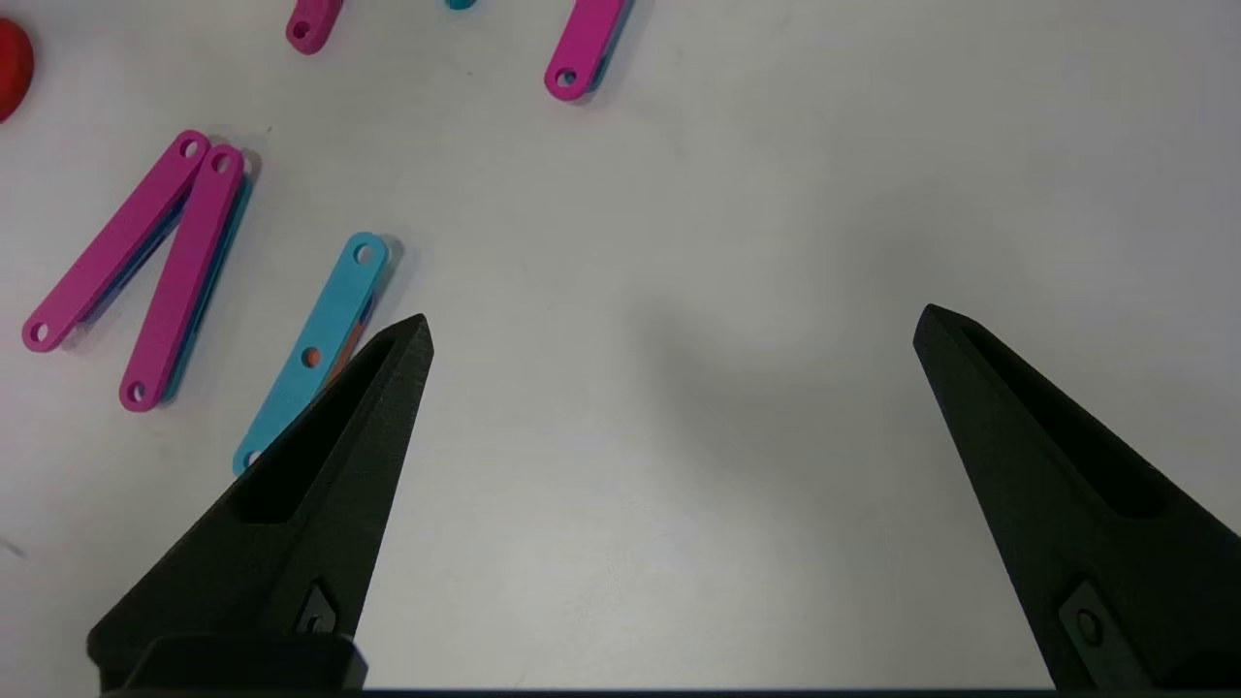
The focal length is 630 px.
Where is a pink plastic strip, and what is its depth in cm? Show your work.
Location: (187, 268)
Edges: (135, 411), (230, 146)
Size in pixels = √((230 − 135)² + (411 − 146)²) = 282 px
True size ≈ 12.9 cm
Depth = focal length × true size ÷ size in pixels = 630 × 12.9 ÷ 282 = 28.8 cm
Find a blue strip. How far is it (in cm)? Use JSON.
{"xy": [342, 306], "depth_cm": 27.2}
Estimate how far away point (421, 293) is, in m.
0.279
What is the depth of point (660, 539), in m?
0.247
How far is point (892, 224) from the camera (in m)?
0.252
